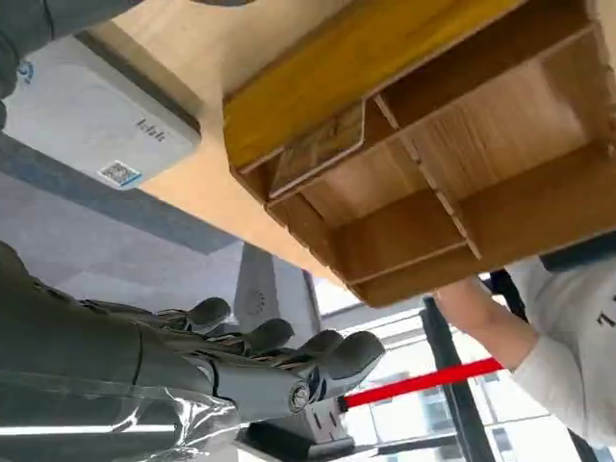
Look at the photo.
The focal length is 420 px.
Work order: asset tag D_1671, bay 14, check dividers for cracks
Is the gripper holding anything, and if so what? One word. Nothing
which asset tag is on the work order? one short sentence The asset tag is D_1671.
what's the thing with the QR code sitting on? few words on the light wood tabletop
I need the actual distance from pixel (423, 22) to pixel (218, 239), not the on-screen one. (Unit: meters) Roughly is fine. Taking depth into account, pixel (423, 22) and pixel (218, 239) are 1.9 m apart.
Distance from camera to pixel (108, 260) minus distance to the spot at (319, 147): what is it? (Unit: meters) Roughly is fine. The depth of pixel (108, 260) exceeds that of the spot at (319, 147) by 1.9 m.
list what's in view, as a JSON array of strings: ["wooden box with compartments", "white device with QR code", "table", "grey robot hand", "red bar or strap", "person in white top", "windows"]
